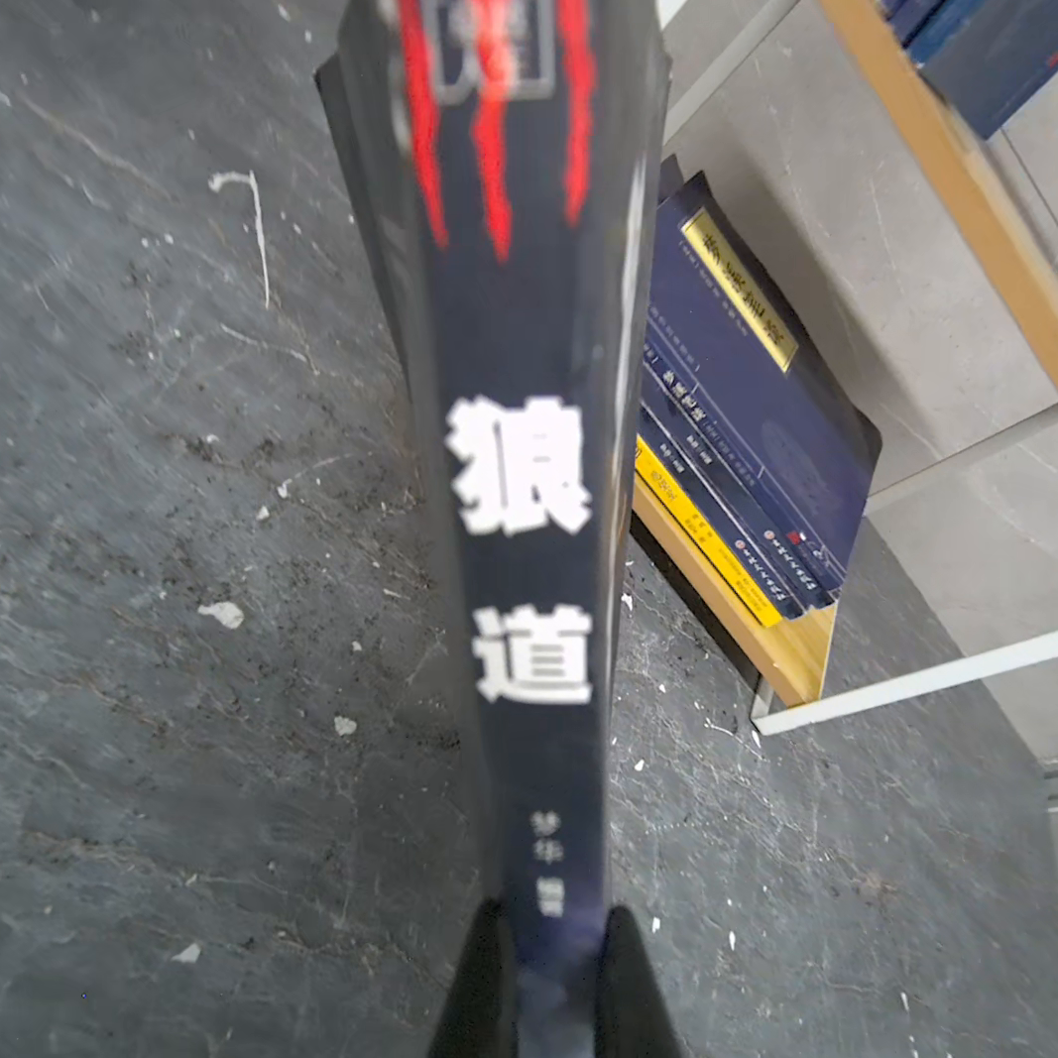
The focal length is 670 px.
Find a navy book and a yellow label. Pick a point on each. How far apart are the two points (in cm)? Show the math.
Navy book: pixel (726, 341), depth ~ 33.3 cm
Yellow label: pixel (699, 229), depth ~ 35.2 cm
Difference in the image plane ~ 6.2 cm
Depth difference = 35.2 - 33.3 = 1.9 cm
Distance = sqrt(difference in the image plane**2 + depth difference**2) = sqrt(6.2**2 + 1.9**2) = 6.5 cm
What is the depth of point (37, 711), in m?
0.173
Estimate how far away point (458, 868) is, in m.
0.228
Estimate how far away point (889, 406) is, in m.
0.610
